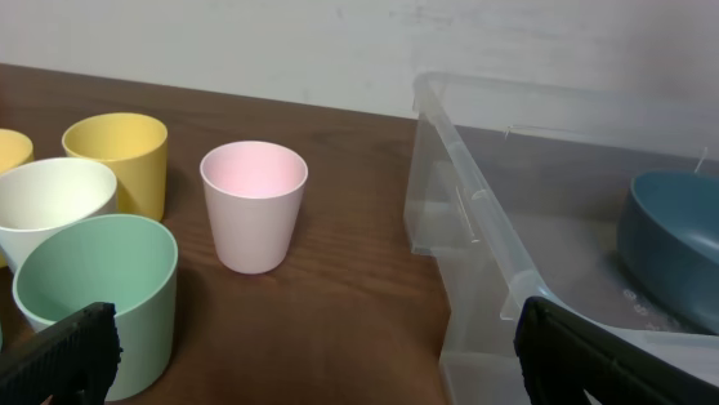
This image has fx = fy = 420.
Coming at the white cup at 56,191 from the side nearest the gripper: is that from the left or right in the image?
right

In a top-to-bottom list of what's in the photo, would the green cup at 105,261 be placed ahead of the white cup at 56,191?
no

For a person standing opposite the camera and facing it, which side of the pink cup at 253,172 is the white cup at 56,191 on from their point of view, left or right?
right

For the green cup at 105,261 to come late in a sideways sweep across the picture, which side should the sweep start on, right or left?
right

